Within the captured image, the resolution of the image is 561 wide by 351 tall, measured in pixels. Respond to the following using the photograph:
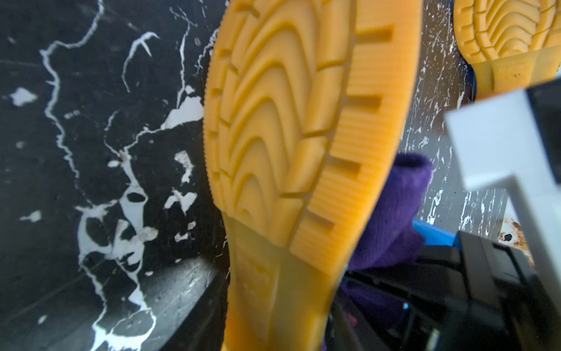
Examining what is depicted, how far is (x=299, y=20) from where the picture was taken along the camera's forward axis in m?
0.06

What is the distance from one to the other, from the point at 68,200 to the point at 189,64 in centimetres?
7.7

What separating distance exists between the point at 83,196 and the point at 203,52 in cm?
8.3

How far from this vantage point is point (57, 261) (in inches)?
3.21

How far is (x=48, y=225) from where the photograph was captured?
3.11 inches

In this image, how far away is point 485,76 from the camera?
0.830 feet

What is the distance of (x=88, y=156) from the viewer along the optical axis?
0.08 meters

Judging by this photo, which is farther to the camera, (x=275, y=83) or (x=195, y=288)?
(x=195, y=288)

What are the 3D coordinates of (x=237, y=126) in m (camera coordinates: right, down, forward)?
(-0.015, -0.017, 0.080)

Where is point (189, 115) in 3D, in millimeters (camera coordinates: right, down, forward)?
(-43, -27, 100)

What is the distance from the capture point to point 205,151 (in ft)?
0.33

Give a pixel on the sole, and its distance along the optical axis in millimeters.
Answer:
(288, 136), 64 millimeters

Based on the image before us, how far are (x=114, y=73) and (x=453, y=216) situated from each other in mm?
421

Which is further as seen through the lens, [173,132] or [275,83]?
[173,132]

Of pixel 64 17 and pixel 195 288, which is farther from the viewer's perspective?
pixel 195 288

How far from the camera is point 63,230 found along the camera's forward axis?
0.08 m

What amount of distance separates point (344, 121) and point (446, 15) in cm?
28.4

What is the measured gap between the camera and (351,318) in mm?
69
